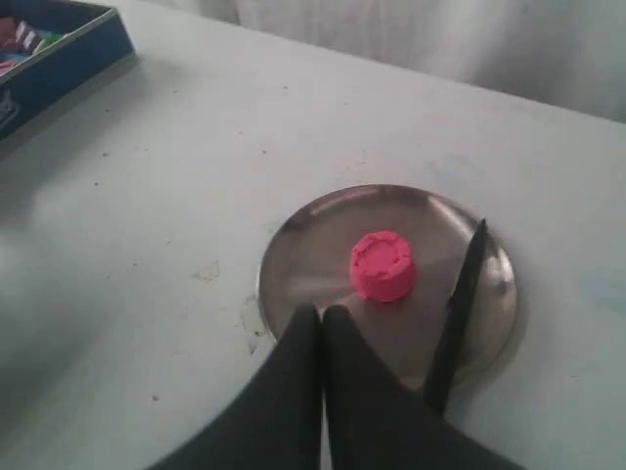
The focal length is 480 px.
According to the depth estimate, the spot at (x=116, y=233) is 59.8 cm from the camera.
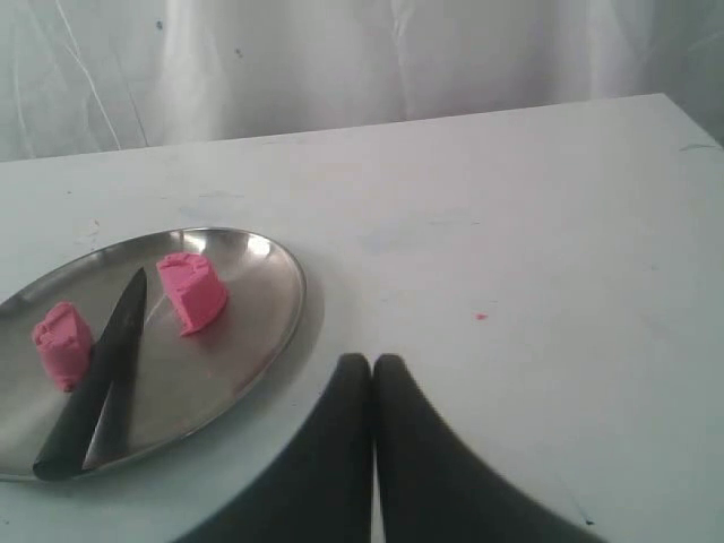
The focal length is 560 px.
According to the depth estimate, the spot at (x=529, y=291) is 39.5 cm from the camera.
